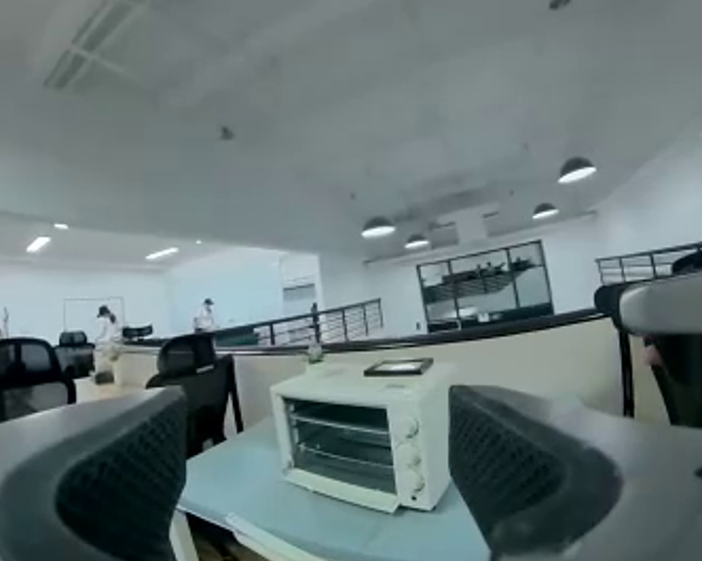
Let me know the depth of point <98, 161>. No need to be exact. Don't use digits.
two hundred thirty-six centimetres

i need the depth for point <294, 418>
No need to be exact. Don't use digits.
eighty-five centimetres

Where along the depth axis is point <70, 94>, counting from the camera? No need to be exact. Don't use digits.
two hundred one centimetres

Point <185, 373> or point <394, 77>: which one is nearer the camera?
point <185, 373>

Give me the depth of point <212, 377>. No need to be exact. Don't use digits.
one hundred forty-seven centimetres

Next, the distance between point <294, 418> and point <212, 377>. No need to be exact. Don't use digits.
eighty-two centimetres

